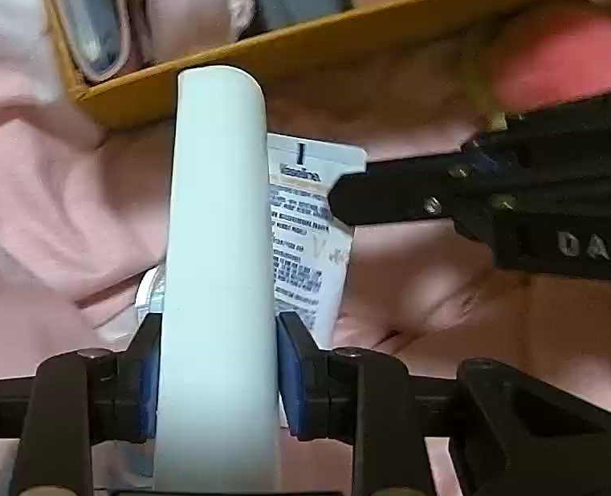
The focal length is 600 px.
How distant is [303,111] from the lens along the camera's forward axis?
1.043 feet

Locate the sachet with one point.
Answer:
(315, 228)

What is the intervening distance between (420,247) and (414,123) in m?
0.075

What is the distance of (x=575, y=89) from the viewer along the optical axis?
0.288 m

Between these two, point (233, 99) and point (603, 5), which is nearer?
point (233, 99)

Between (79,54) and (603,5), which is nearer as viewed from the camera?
(79,54)

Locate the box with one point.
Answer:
(384, 35)

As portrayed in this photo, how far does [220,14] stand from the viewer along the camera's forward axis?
0.210 meters

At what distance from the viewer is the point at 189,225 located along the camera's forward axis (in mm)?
135

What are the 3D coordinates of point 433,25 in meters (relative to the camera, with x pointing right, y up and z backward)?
(0.066, 0.107, -0.277)

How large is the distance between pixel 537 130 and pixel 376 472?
180 millimetres

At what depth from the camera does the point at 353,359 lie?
112 mm

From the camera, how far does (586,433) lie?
0.257 ft

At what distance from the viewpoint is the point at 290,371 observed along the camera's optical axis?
124 millimetres

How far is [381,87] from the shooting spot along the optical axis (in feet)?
1.094

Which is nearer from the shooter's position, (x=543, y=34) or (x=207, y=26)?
(x=207, y=26)

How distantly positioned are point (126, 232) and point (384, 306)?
0.137 meters

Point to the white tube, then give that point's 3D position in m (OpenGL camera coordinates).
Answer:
[219, 260], at (-0.019, -0.003, -0.132)

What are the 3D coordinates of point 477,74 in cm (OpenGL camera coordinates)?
(9.7, 9.3, -31.2)

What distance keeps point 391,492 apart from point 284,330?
0.233ft
